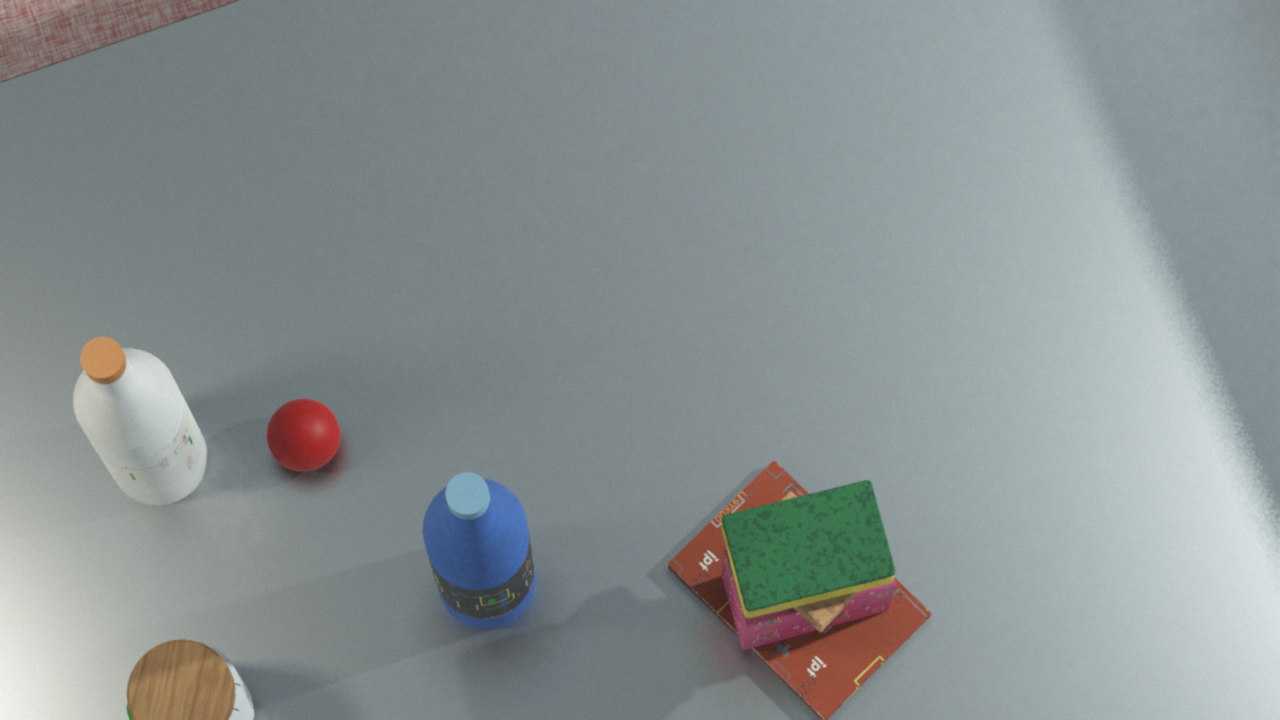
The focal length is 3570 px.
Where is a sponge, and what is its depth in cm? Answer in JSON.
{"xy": [808, 549], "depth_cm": 258.9}
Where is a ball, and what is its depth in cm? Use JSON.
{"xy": [303, 435], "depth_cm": 273.1}
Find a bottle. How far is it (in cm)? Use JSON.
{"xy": [139, 423], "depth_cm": 257.6}
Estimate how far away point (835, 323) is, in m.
2.811
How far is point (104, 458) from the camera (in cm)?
265.6
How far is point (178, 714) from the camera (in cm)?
261.7
